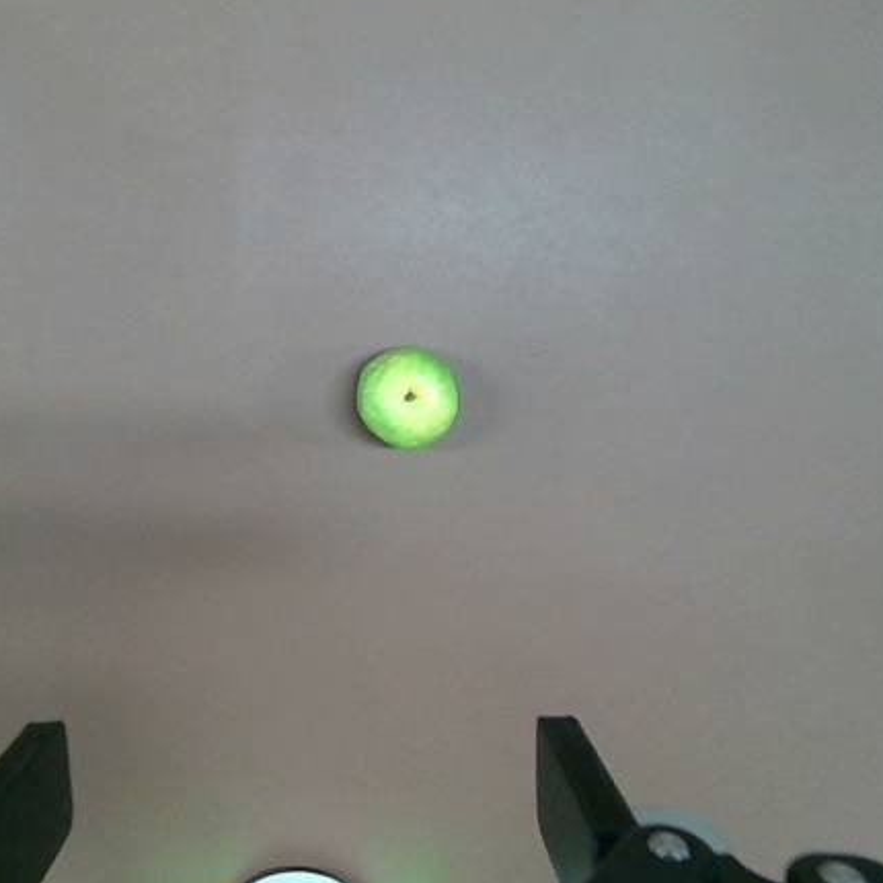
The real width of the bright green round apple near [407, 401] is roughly 7cm.
